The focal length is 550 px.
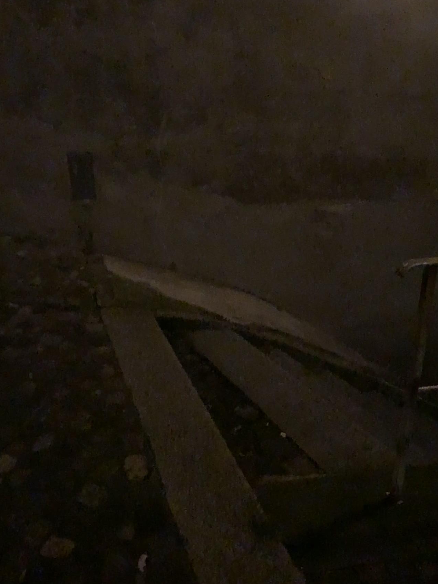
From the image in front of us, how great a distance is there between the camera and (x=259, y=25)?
3131mm

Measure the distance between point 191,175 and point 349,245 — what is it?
1.13 meters

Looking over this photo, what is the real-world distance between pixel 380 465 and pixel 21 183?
2.79 metres

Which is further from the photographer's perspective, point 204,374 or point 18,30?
point 18,30

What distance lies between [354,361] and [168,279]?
1378mm

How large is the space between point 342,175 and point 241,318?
1.11 metres

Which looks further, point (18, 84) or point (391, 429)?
point (18, 84)

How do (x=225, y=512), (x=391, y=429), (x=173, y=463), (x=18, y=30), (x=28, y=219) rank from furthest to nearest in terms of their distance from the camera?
(x=28, y=219) > (x=18, y=30) > (x=391, y=429) > (x=173, y=463) > (x=225, y=512)

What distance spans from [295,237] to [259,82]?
100cm

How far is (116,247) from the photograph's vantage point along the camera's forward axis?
12.3 feet

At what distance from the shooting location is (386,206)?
350 cm

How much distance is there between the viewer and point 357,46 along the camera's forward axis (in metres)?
3.12

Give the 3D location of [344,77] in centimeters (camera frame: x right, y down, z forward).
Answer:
(73, -125, 320)

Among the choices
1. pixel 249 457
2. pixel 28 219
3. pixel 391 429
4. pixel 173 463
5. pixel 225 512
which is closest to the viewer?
pixel 225 512

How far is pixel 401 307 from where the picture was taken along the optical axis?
12.5 ft

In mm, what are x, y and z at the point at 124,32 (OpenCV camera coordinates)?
(-552, -1515, 3214)

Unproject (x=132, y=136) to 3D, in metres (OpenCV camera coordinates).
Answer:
(-0.55, -0.98, 3.47)

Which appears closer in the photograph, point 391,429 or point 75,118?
point 391,429

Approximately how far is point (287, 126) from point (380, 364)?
5.81 feet

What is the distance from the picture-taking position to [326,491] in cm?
197

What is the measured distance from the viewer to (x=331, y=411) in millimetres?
2564

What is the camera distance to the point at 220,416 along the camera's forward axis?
2405 millimetres

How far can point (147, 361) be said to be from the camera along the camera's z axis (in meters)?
2.64
